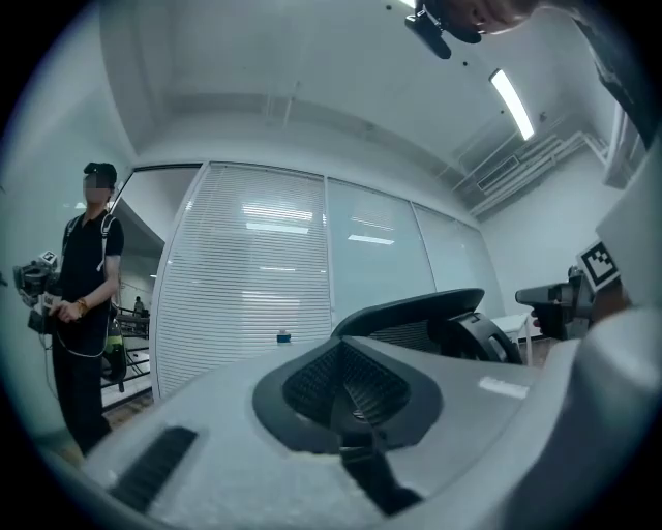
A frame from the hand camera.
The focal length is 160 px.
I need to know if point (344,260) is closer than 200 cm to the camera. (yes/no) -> yes
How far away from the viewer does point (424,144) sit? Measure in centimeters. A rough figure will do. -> 179 cm
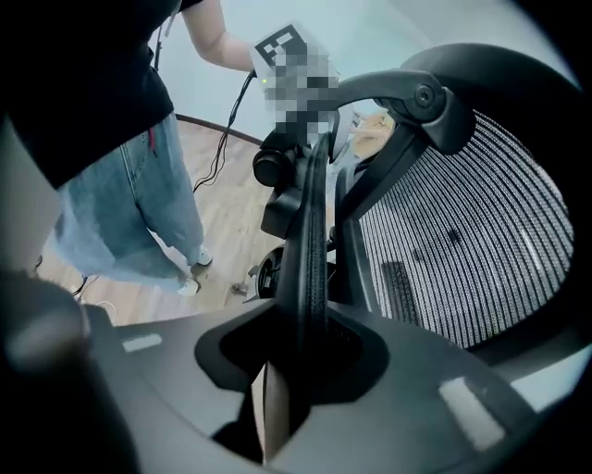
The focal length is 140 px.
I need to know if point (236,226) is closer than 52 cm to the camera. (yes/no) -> no
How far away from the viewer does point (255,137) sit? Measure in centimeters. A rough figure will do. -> 176 cm
